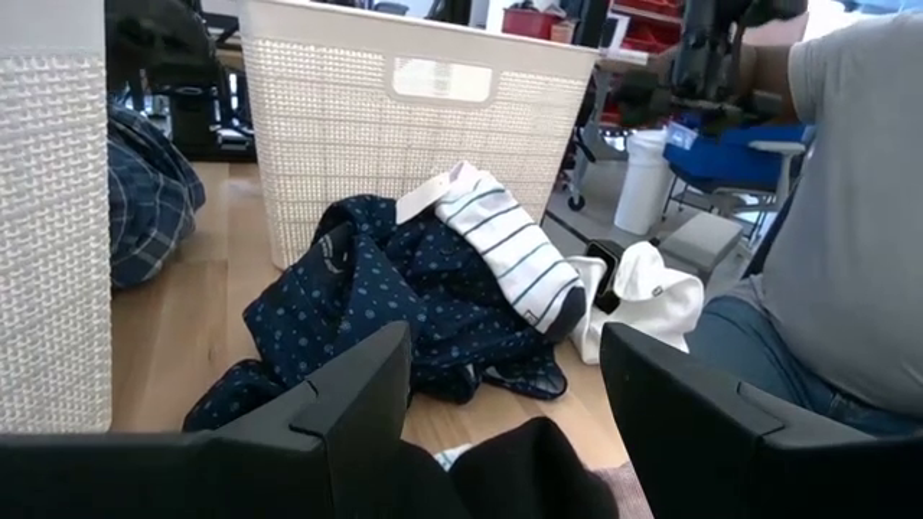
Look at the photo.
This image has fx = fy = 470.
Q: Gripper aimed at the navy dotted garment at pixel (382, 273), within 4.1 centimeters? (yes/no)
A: no
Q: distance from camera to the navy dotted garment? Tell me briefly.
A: It's about 32.0 centimeters away.
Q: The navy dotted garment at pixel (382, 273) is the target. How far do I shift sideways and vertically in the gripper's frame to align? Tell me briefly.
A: It's 6.8 centimeters left and 6.0 centimeters down.
